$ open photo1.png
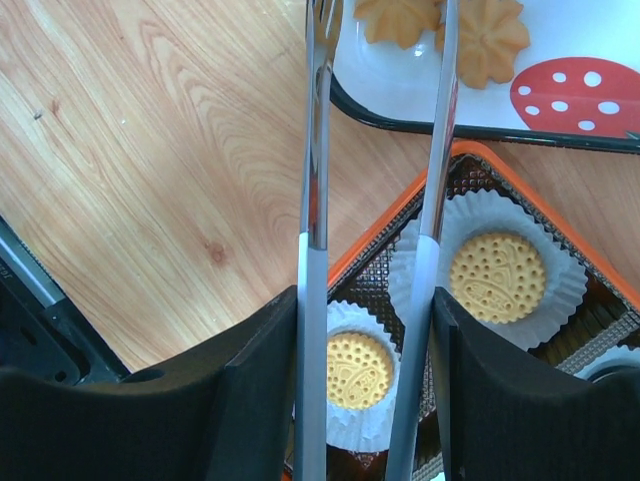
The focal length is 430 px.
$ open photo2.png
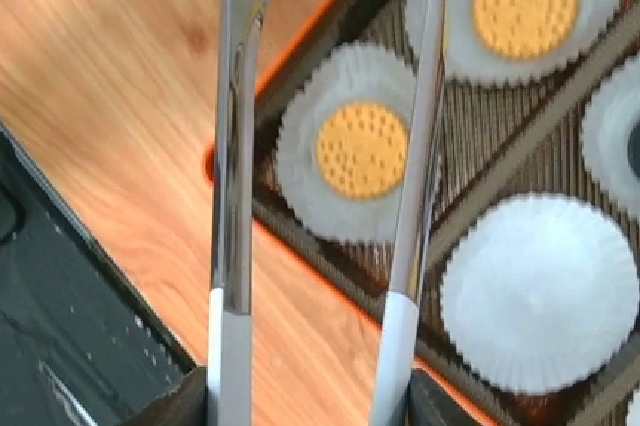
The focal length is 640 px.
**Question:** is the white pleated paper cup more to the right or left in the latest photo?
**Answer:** right

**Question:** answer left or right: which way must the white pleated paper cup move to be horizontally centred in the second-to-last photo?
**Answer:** left

